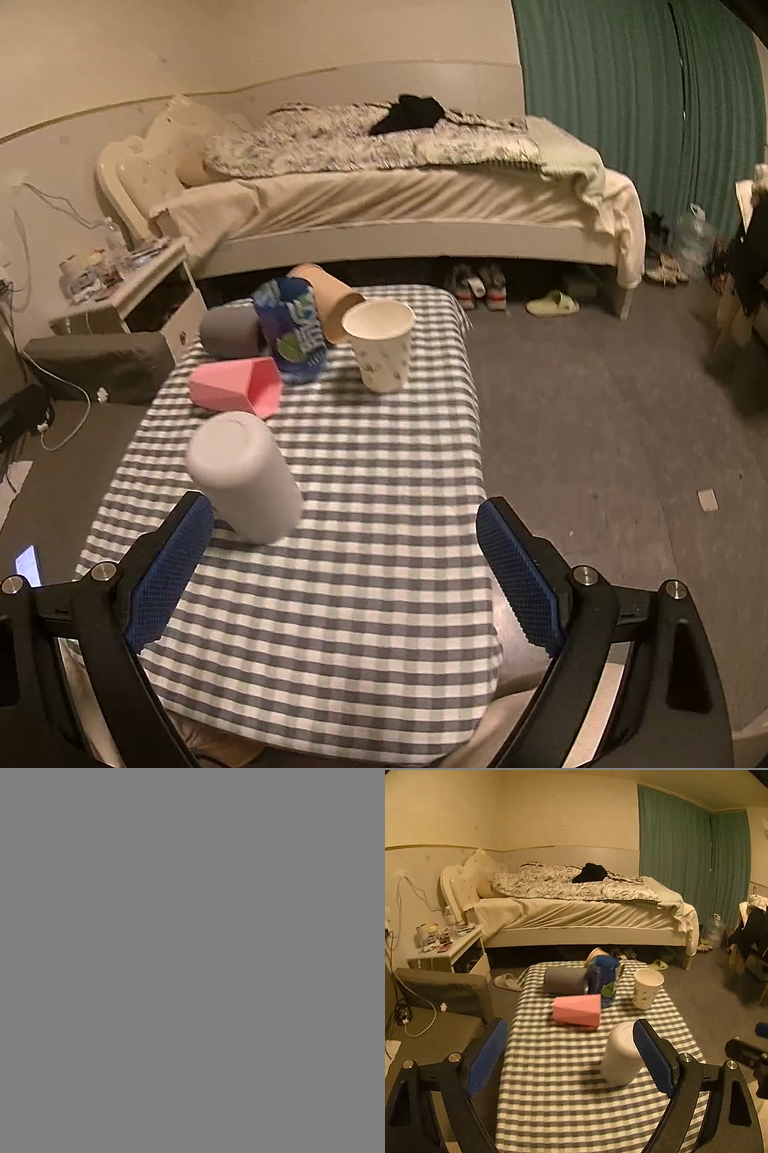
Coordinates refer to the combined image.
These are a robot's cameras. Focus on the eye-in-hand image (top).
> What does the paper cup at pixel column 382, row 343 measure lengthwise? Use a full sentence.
In the real world, the longest dimension of the paper cup at pixel column 382, row 343 is about 10.1 cm.
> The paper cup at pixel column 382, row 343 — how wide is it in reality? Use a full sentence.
From the image, the width of the paper cup at pixel column 382, row 343 is estimated at 5.9 cm.
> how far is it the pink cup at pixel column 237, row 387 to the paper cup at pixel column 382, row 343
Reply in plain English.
Straight-line distance, the pink cup at pixel column 237, row 387 to the paper cup at pixel column 382, row 343: 14.9 cm.
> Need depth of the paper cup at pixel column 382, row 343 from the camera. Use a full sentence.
Looking through the camera, the paper cup at pixel column 382, row 343 is about 34.1 cm away.
